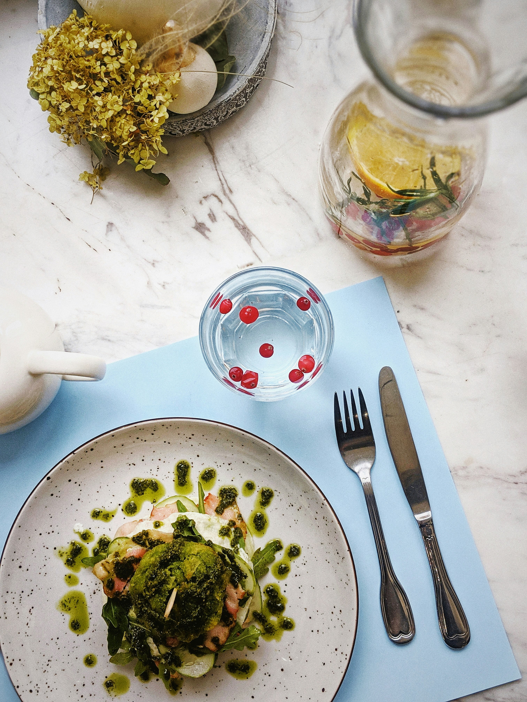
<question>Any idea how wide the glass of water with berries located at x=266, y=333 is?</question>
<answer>10.1 cm, roughly.</answer>
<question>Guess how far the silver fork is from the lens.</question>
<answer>About 51.7 cm from the camera.</answer>
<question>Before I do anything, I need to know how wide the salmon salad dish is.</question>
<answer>14.6 cm, roughly.</answer>
